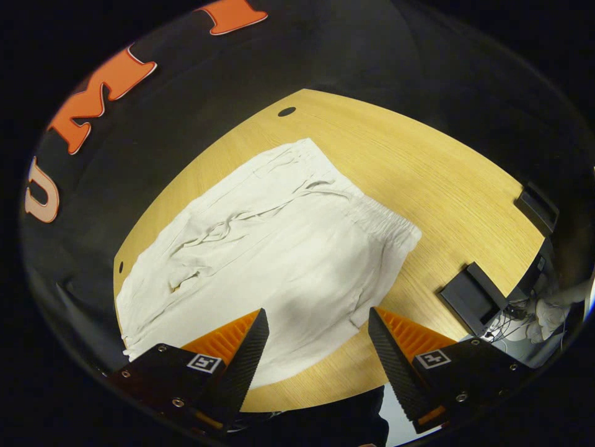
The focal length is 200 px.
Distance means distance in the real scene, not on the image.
The distance separating the spot at (332, 331) and the spot at (294, 203) is roughly 19.3 centimetres.
The distance separating the spot at (173, 300) and the spot at (286, 167) is roughly 34.2 centimetres.
The distance separating the spot at (287, 250) and the spot at (251, 190) is roughly 15.0 centimetres.
The spot at (274, 172) appears at a camera distance of 32.8 centimetres.
